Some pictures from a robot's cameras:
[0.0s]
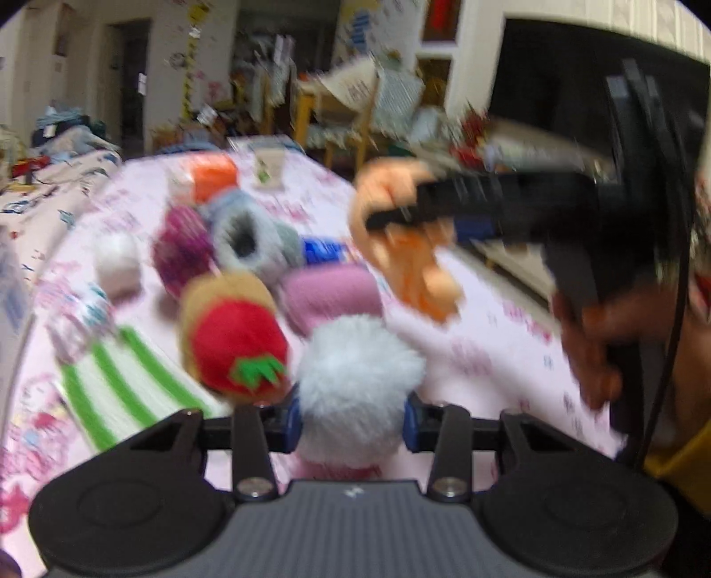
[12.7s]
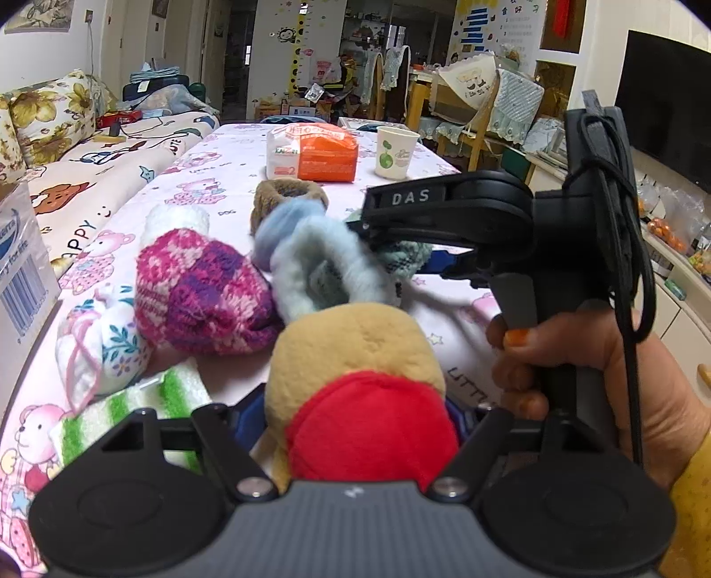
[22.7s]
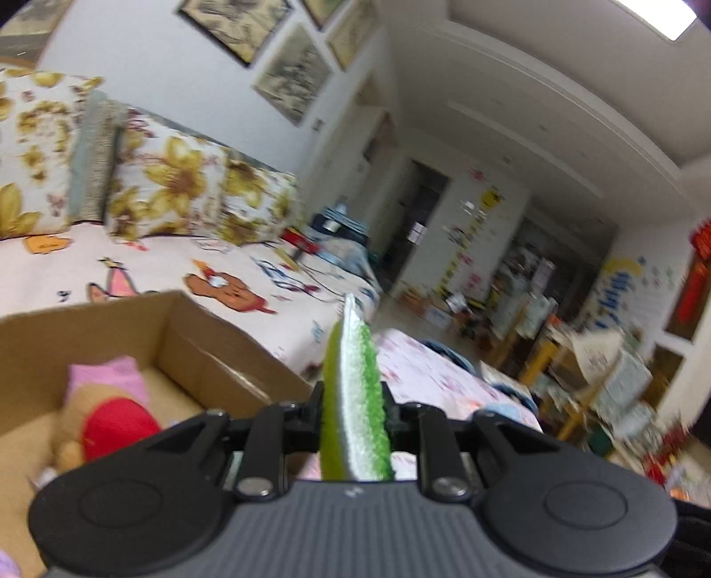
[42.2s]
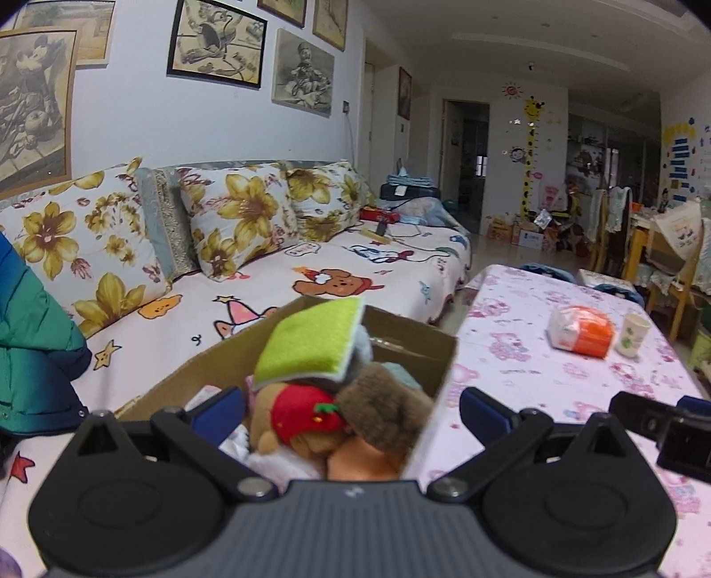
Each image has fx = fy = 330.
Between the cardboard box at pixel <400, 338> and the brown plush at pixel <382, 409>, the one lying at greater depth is the cardboard box.
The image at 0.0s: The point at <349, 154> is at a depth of 2.1 m.
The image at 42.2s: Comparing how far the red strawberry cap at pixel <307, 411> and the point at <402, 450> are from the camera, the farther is the red strawberry cap at pixel <307, 411>.
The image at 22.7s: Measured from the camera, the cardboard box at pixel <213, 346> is 0.3 m away.
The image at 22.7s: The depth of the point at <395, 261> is 4.4 m.
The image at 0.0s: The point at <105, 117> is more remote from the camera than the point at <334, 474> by 2.3 m.
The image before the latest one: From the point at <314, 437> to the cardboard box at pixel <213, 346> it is 0.2 m.
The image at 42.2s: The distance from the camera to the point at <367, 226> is 1.6 m.
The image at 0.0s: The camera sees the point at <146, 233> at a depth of 0.4 m.
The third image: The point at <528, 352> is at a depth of 2.1 m.
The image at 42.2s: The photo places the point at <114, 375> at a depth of 0.5 m.
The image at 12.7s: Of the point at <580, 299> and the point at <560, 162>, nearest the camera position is the point at <580, 299>.
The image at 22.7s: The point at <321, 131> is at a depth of 1.9 m.
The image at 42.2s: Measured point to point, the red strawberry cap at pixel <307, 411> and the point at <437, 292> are 1.0 m apart.
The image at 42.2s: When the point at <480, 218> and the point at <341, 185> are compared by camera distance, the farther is the point at <480, 218>.
